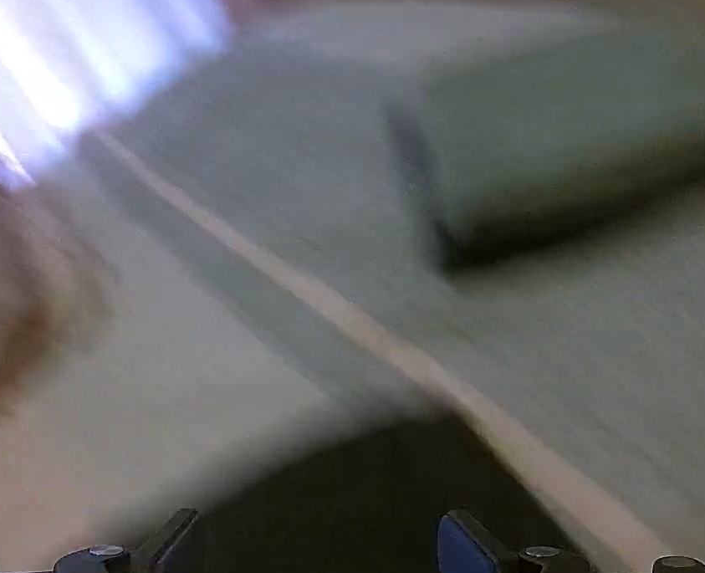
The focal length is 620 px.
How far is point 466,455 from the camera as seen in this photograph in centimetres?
33.9

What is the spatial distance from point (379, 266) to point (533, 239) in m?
0.122

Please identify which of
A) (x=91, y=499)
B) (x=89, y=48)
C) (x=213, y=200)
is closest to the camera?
(x=91, y=499)

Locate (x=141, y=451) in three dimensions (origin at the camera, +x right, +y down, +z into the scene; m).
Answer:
(-0.160, 0.123, 0.448)

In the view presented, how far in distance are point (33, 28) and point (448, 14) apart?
1116 millimetres

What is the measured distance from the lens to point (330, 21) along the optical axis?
38.66 inches

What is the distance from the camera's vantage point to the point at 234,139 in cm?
79.8

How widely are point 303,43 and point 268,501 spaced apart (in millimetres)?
806

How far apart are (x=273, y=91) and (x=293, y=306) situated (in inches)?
19.04

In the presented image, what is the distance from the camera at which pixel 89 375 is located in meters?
0.550

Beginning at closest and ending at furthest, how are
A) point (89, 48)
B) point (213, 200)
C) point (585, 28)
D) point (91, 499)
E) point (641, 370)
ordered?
point (641, 370) < point (91, 499) < point (585, 28) < point (213, 200) < point (89, 48)

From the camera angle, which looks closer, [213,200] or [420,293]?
[420,293]

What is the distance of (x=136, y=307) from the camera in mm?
598

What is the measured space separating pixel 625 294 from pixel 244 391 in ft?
0.901

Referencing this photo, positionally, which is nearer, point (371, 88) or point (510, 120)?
point (510, 120)

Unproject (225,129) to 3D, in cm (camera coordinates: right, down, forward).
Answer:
(-17.2, -22.0, 84.3)

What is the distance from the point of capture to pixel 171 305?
0.574m

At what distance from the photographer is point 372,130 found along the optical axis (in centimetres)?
66.5

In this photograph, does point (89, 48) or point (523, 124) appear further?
point (89, 48)

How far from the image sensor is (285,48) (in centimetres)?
100.6

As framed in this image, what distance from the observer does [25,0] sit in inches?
51.36

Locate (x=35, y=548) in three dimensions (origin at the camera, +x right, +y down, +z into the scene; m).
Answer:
(-0.247, 0.200, 0.416)

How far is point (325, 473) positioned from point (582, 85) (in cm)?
36.3
